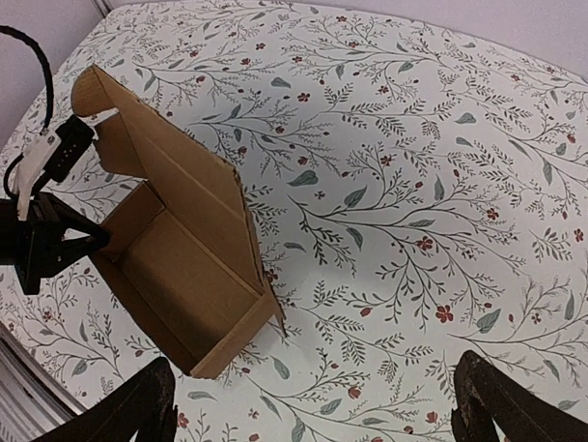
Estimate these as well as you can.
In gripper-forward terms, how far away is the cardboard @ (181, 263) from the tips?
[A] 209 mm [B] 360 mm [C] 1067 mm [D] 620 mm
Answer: A
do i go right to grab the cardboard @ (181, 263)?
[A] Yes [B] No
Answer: B
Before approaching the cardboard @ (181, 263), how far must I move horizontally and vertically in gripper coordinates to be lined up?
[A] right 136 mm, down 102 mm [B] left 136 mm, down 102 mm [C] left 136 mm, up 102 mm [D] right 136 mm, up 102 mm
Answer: B
